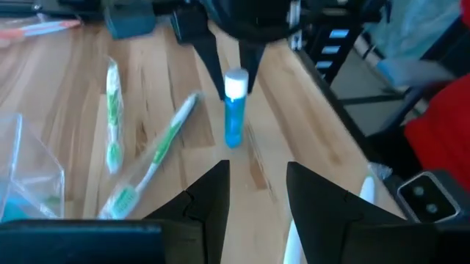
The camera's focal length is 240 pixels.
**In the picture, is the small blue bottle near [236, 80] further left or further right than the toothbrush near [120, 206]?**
right

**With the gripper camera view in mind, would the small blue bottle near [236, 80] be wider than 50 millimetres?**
no

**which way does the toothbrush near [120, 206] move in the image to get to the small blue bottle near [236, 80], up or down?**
up

